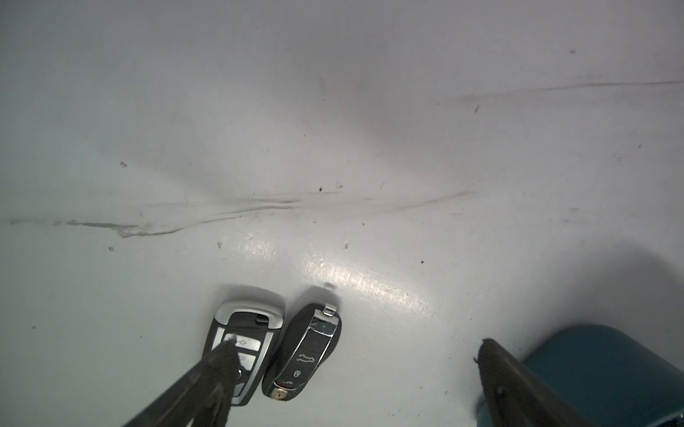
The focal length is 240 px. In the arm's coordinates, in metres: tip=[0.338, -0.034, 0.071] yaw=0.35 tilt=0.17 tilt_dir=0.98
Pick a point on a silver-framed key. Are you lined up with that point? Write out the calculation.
Silver-framed key: at (252, 324)
Where the gripper would land: (337, 264)
Gap right in the picture ~ -0.053 m
Gap up in the picture ~ -0.029 m
Picture right, in the arm's axes = (cos(yaw), sin(yaw)) = (cos(0.35), sin(0.35)) = (0.939, 0.343)
Picture up, in the arm's axes = (-sin(yaw), cos(yaw)) = (-0.343, 0.939)
Move = gap right * picture right + gap up * picture up = -0.053 * (0.939, 0.343) + (-0.029) * (-0.343, 0.939) = (-0.040, -0.045) m
Goal = tip + move = (0.338, -0.034) + (-0.040, -0.045) = (0.298, -0.079) m
Length of the move = sqrt((-0.040)**2 + (-0.045)**2) = 0.060 m
Lined up (within 0.02 m)? 0.060 >= 0.02, so no
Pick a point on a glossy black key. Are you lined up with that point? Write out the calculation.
Glossy black key: at (307, 347)
Where the gripper would land: (337, 264)
Gap right in the picture ~ -0.021 m
Gap up in the picture ~ -0.043 m
Picture right, in the arm's axes = (cos(yaw), sin(yaw)) = (cos(0.35), sin(0.35)) = (0.939, 0.343)
Picture up, in the arm's axes = (-sin(yaw), cos(yaw)) = (-0.343, 0.939)
Move = gap right * picture right + gap up * picture up = -0.021 * (0.939, 0.343) + (-0.043) * (-0.343, 0.939) = (-0.005, -0.048) m
Goal = tip + move = (0.338, -0.034) + (-0.005, -0.048) = (0.333, -0.082) m
Length of the move = sqrt((-0.005)**2 + (-0.048)**2) = 0.048 m
Lined up (within 0.02 m)? 0.048 >= 0.02, so no
